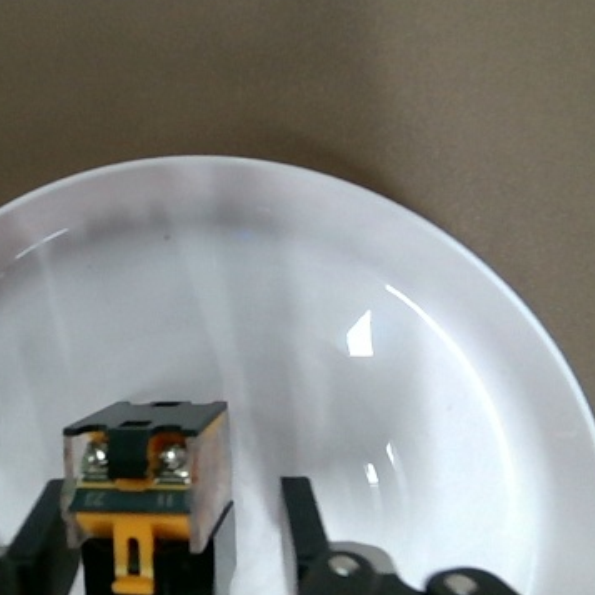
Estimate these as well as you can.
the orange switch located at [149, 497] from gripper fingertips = 3.7 centimeters
